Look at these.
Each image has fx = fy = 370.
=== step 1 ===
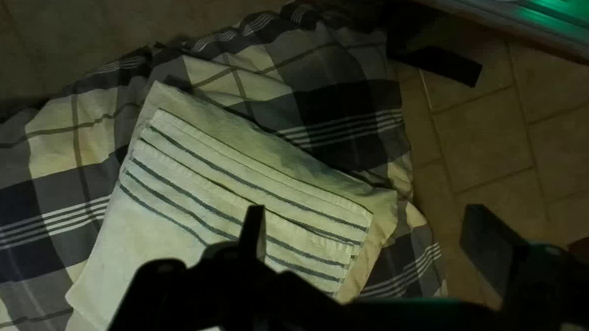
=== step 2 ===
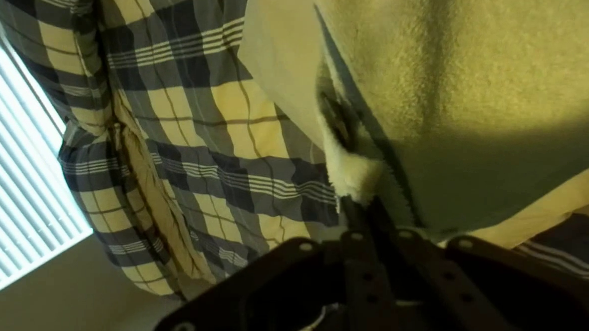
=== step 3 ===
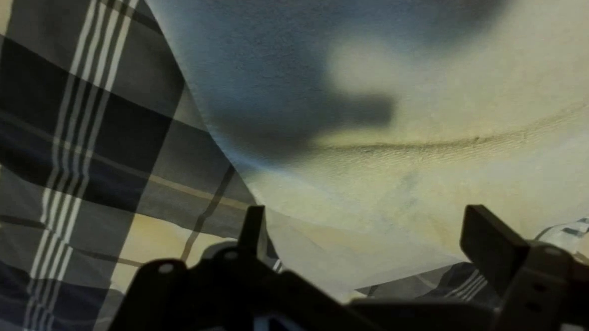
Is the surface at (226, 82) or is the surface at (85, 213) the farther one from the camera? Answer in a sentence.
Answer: In terms of distance to the camera, between the surface at (226, 82) and the surface at (85, 213) the larger belongs to the surface at (85, 213).
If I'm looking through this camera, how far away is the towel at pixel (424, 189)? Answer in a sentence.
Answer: From the lens, the towel at pixel (424, 189) is about 349mm away.
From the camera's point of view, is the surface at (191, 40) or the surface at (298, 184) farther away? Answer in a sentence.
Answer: Of the surface at (298, 184) and the surface at (191, 40), the more distant from the viewpoint is the surface at (298, 184).
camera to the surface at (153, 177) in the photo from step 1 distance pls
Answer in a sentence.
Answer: Seen from the camera, the surface at (153, 177) in the photo from step 1 lies at a depth of 542mm.
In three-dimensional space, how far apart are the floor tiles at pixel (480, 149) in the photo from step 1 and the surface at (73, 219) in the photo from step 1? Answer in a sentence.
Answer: The floor tiles at pixel (480, 149) in the photo from step 1 and the surface at (73, 219) in the photo from step 1 sit about 1270mm from each other.
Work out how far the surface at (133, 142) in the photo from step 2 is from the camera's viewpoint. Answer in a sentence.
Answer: The surface at (133, 142) in the photo from step 2 appears at a camera distance of 1234mm.
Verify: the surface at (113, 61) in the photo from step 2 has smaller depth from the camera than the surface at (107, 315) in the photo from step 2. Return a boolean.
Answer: true
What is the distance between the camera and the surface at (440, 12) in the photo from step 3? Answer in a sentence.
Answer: Looking through the camera, the surface at (440, 12) in the photo from step 3 is about 282mm away.
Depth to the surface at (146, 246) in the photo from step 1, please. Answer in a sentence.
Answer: The distance from the camera to the surface at (146, 246) in the photo from step 1 comes out to 552mm.
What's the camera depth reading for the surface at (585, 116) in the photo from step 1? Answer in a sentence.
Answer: The camera sees the surface at (585, 116) in the photo from step 1 at a depth of 1296mm.
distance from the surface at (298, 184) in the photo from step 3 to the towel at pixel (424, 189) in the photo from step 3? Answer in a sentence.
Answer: The Euclidean distance from the surface at (298, 184) in the photo from step 3 to the towel at pixel (424, 189) in the photo from step 3 measures 122mm.
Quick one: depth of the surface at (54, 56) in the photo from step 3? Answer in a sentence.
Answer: The distance between the lens and the surface at (54, 56) in the photo from step 3 is 339mm.
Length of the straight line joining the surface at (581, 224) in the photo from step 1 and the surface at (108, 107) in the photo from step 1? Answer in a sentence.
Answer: The surface at (581, 224) in the photo from step 1 and the surface at (108, 107) in the photo from step 1 sit about 1612mm from each other.
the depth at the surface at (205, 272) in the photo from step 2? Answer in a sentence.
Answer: Measured from the camera, the surface at (205, 272) in the photo from step 2 is 1483mm away.
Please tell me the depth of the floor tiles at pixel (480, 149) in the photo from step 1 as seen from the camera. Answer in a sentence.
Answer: The range from the camera to the floor tiles at pixel (480, 149) in the photo from step 1 is 1327mm.
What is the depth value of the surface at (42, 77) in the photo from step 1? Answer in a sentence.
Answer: The camera is separated from the surface at (42, 77) in the photo from step 1 by 1283mm.
